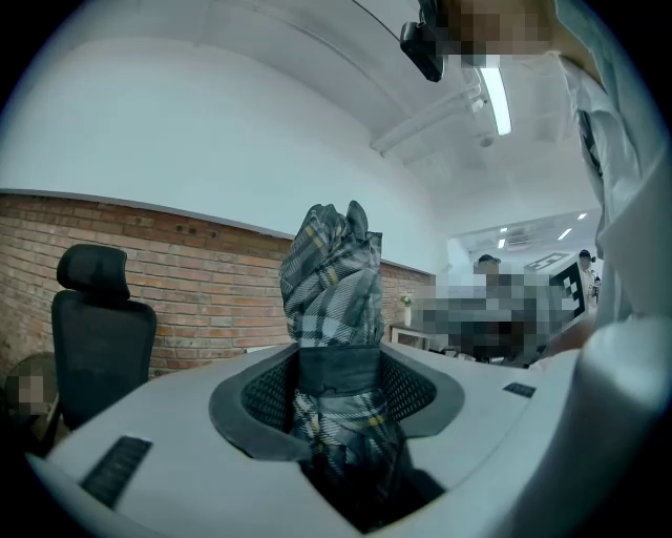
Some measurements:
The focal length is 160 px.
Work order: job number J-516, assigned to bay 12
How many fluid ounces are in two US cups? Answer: Two US cups hold 16 US fluid ounces.
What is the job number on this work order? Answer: The job number is J-516.
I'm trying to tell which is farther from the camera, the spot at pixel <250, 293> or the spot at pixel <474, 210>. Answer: spot at pixel <474, 210>
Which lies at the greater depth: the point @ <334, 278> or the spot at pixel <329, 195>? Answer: spot at pixel <329, 195>
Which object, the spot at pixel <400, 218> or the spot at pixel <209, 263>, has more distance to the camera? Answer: spot at pixel <400, 218>
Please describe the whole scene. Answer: A bundle of dark plaid fabric stands upright in the middle, with a dark band around it, above a white surface. Behind it are a black office chair and a wall that is brick below and white above. On the right, someone in light clothing is close to the camera, and parts of the background are pixelated.
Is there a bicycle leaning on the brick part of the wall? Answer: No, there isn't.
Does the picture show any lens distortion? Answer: Yes, a strong fisheye curve with dark corners.
